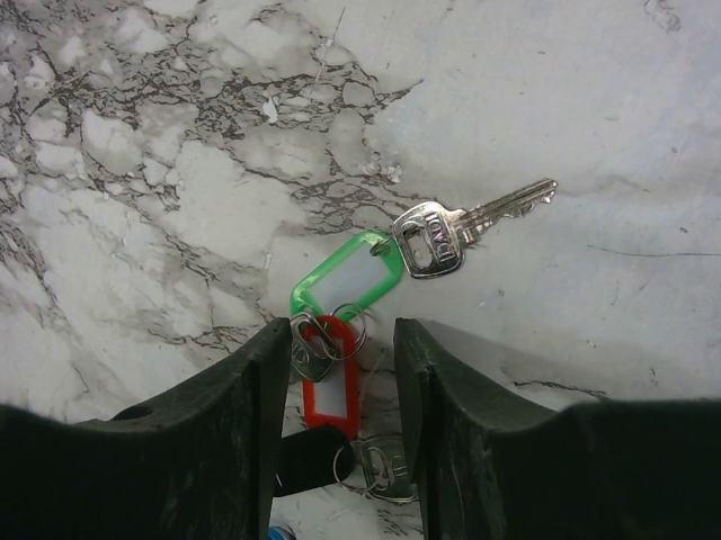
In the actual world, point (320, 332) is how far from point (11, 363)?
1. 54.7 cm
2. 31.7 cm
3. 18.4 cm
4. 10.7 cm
3

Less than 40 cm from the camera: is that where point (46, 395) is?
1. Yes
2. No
1

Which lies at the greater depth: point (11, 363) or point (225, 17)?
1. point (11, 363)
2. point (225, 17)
1

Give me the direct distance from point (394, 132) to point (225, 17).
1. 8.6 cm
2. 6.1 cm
1

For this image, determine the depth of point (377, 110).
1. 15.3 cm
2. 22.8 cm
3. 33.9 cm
1

